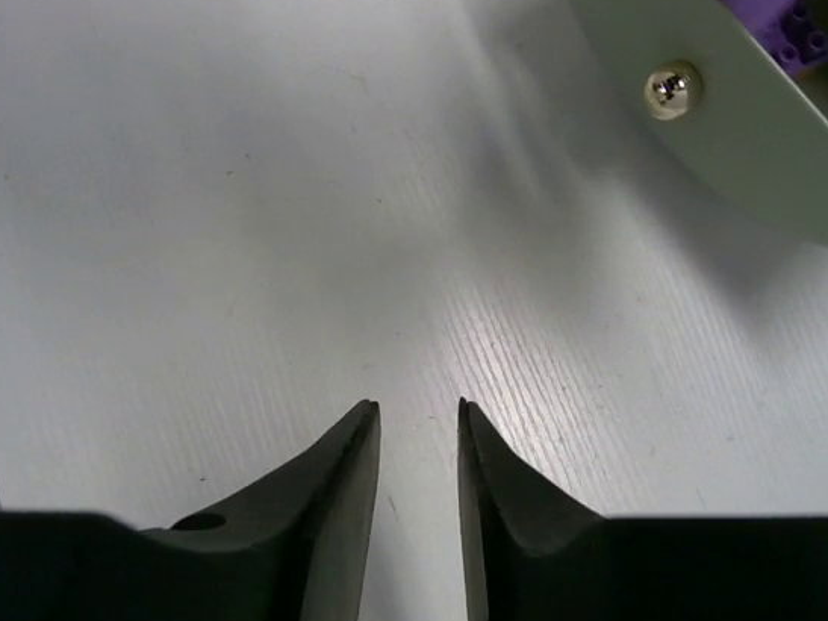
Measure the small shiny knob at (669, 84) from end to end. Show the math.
Real size ≈ 2.0 cm
Edge pixels: (661, 67), (684, 113)
Apparent size = sqrt((684 - 661)^2 + (113 - 67)^2) = 51 px
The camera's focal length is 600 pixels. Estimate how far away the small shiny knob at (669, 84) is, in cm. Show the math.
Depth = focal length * real size / apparent size = 600 * 2.0 / 51 = 23.5 cm
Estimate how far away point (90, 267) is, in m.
0.266
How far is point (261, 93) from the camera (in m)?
0.285
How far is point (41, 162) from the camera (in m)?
0.273
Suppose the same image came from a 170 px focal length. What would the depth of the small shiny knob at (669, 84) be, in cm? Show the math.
Depth = focal length * real size / apparent size = 170 * 2.0 / 51 = 6.7 cm
